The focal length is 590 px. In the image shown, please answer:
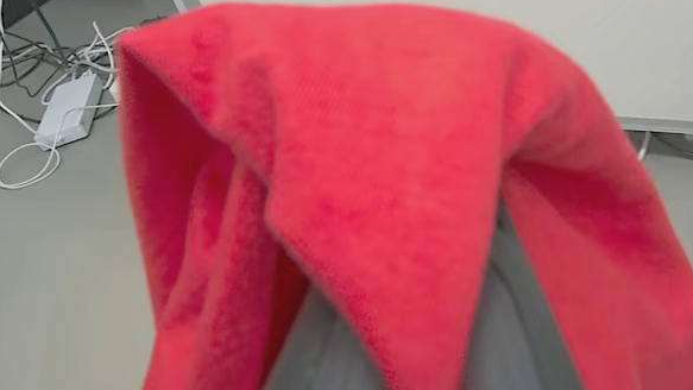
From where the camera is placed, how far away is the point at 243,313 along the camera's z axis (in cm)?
8.4

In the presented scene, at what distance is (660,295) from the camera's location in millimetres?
117

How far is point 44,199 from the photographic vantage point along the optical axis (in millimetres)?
1074

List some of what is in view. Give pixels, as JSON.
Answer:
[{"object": "cloth", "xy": [389, 161]}]

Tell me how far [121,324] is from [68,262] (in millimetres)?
188

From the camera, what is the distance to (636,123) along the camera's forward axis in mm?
670

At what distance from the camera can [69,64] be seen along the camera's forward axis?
1.42 metres

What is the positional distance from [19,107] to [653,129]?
51.03 inches

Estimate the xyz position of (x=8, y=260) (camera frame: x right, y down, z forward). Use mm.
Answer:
(-516, 97, 987)

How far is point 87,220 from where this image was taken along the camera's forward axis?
3.267 feet

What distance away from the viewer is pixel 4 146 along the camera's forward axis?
4.118ft

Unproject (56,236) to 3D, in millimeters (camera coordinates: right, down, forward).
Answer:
(-449, 59, 990)

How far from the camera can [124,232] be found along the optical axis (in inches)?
36.91
